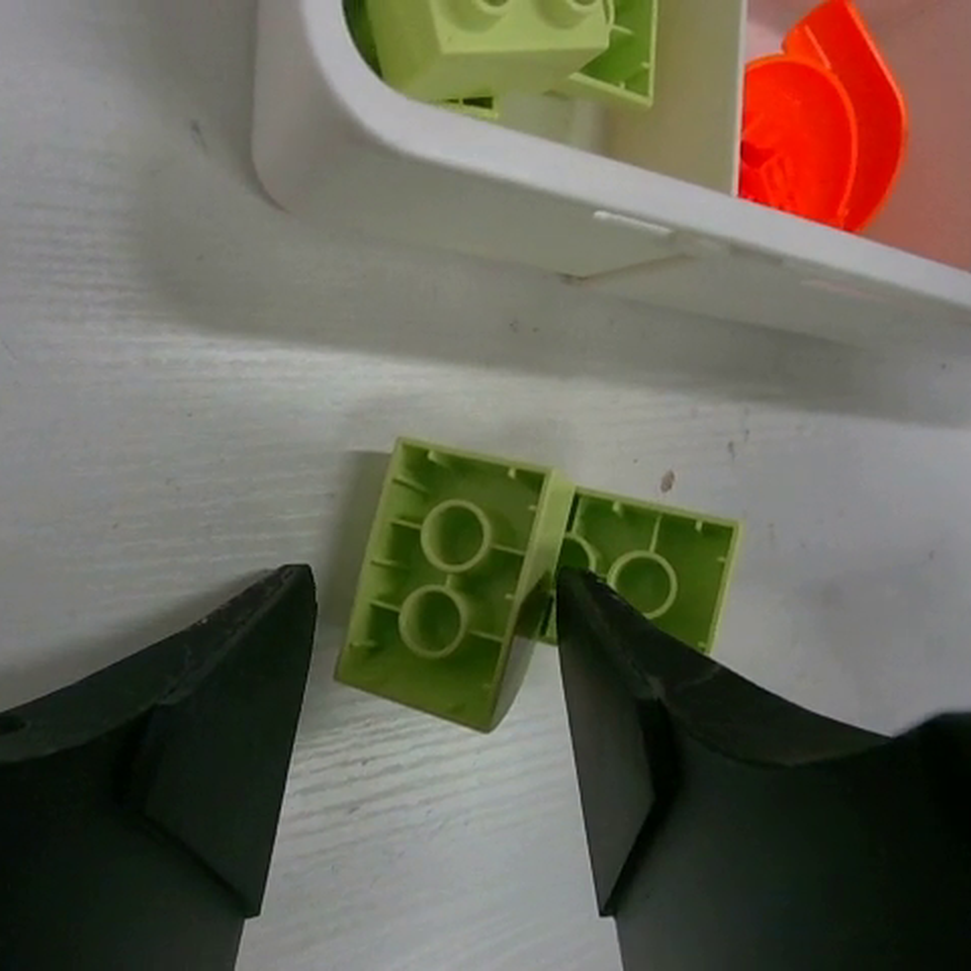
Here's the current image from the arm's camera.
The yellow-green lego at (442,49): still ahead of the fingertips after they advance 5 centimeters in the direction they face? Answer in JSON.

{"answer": false}

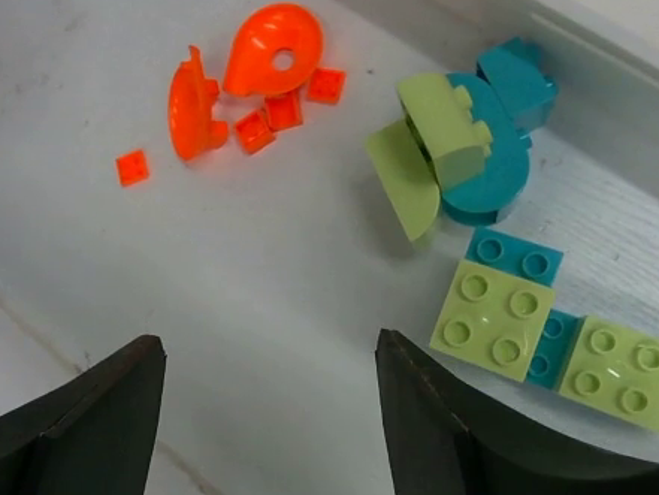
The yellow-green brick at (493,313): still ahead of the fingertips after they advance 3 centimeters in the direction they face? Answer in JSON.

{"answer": true}

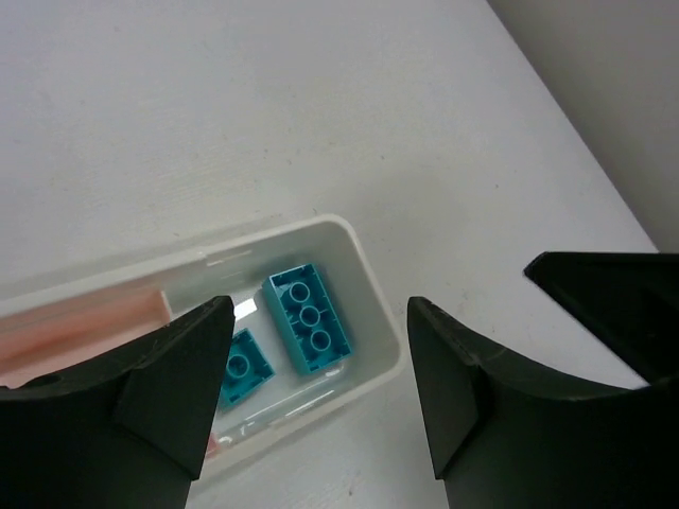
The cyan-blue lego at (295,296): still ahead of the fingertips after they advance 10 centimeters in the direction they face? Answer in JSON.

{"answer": false}

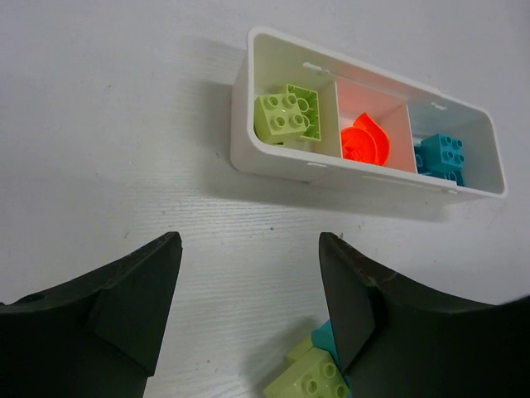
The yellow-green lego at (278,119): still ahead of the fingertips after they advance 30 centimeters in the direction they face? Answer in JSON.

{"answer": false}

